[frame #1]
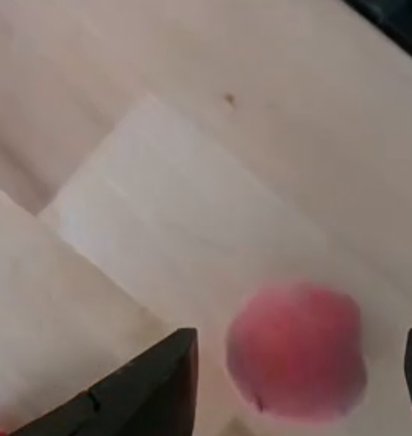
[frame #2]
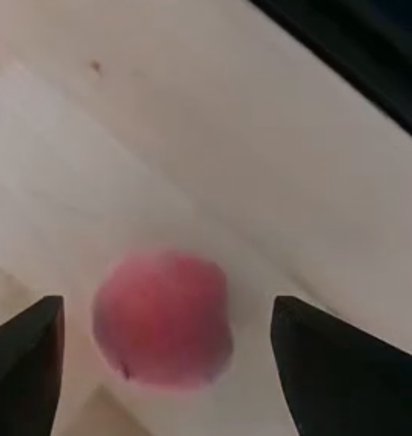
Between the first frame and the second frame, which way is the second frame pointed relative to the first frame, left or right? Right.
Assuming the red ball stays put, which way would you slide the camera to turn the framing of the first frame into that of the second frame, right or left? Right.
